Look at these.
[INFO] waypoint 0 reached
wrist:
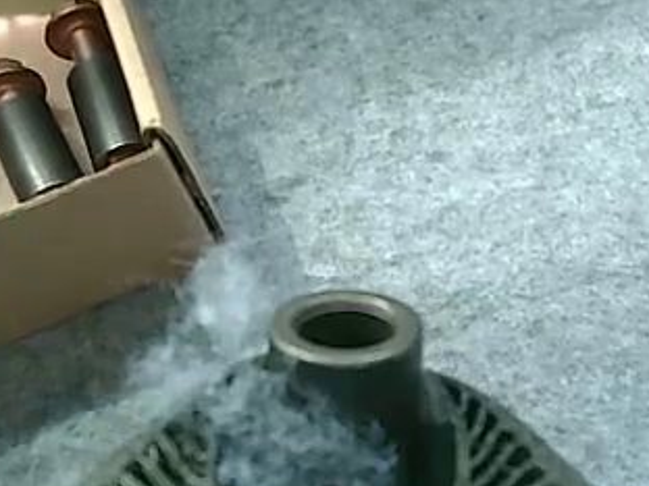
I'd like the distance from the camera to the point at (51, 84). 28.3 centimeters
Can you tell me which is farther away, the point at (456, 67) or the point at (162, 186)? the point at (456, 67)
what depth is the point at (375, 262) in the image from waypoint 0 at 23.5 centimeters
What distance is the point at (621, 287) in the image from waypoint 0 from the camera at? 22.1 centimeters
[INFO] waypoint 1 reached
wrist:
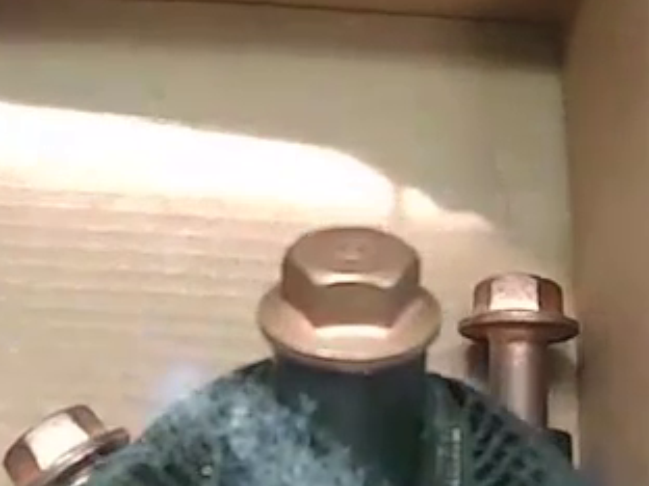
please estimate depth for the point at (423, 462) 11.1 centimeters
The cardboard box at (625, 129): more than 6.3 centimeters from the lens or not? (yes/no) yes
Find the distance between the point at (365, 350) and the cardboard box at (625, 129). 6.8 centimeters
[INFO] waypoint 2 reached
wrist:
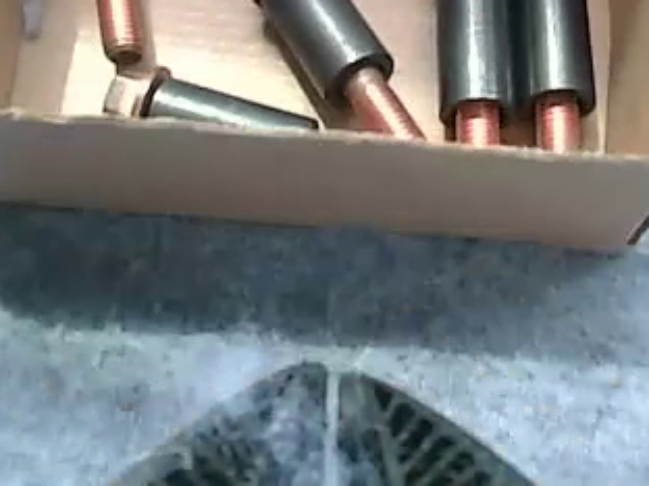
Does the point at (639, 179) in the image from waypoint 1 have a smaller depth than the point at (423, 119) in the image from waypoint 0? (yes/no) yes
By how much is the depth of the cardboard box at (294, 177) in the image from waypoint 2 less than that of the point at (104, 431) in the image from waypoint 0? 4.4 centimeters
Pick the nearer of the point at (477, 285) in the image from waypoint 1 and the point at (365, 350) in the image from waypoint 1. the point at (365, 350) in the image from waypoint 1
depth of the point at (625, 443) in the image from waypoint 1 13.6 centimeters
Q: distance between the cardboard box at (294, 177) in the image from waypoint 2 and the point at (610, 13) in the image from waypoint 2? 9.6 centimeters
